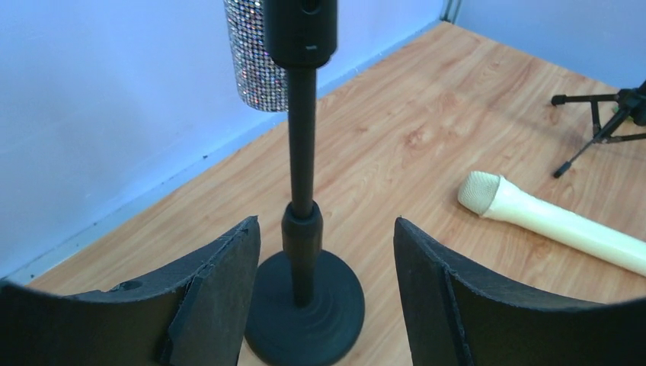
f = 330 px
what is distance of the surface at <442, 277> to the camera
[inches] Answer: Approx. 3.5 in
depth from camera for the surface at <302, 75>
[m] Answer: Approx. 0.111 m
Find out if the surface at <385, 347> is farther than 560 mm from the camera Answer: No
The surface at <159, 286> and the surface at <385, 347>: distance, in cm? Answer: Approx. 25.1 cm
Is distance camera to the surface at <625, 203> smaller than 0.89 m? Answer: Yes
